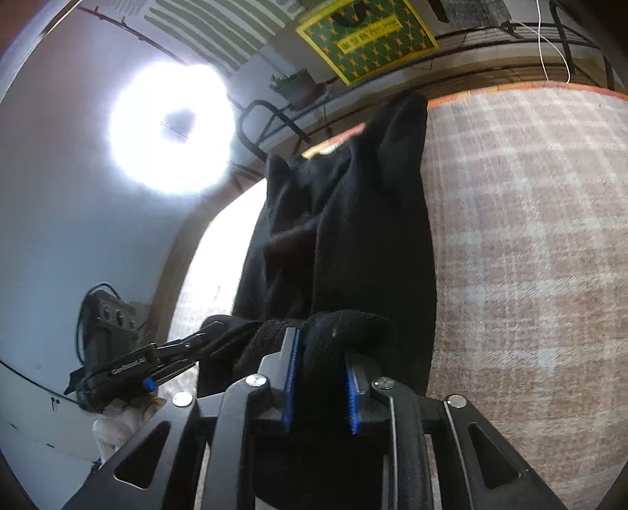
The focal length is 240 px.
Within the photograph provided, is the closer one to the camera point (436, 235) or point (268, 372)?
point (268, 372)

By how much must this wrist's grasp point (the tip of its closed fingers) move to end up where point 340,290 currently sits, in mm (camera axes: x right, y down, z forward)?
(16, -22, 22)

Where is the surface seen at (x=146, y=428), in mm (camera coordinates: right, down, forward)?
(-52, 50, 49)

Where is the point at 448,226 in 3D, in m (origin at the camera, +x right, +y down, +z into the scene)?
(0.101, -0.031, 0.157)

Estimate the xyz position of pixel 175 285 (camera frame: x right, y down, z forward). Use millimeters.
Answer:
(-1074, 134, 1664)

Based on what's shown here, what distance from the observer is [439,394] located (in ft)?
0.38

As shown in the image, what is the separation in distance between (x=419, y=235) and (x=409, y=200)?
0.03 m

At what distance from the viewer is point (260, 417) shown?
6.5 cm

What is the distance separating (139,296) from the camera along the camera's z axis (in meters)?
1.88

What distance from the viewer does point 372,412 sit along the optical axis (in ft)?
0.22

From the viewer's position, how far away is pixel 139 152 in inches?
16.86

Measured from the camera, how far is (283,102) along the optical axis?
2.949 ft

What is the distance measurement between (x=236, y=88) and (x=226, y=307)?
0.98m

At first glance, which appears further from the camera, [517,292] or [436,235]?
[436,235]

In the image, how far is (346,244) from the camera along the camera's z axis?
0.16 metres

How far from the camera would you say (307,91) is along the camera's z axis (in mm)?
710

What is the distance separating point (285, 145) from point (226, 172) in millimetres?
790

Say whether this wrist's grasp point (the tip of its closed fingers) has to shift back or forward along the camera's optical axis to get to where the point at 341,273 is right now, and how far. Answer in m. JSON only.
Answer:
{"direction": "forward", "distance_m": 0.026}

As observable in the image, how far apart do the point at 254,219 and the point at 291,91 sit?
0.64 m

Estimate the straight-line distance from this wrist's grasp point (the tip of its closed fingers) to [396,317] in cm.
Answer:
5.1

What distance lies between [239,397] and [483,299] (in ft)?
0.47

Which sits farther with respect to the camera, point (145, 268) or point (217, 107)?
point (145, 268)

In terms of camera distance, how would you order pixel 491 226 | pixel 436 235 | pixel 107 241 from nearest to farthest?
pixel 491 226, pixel 436 235, pixel 107 241

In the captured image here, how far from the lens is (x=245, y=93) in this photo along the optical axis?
0.83m

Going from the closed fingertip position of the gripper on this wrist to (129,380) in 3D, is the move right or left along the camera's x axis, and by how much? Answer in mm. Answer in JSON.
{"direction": "left", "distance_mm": 118}

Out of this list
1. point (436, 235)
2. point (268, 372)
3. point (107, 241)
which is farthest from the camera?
point (107, 241)

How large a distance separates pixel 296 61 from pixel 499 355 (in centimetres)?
105.0
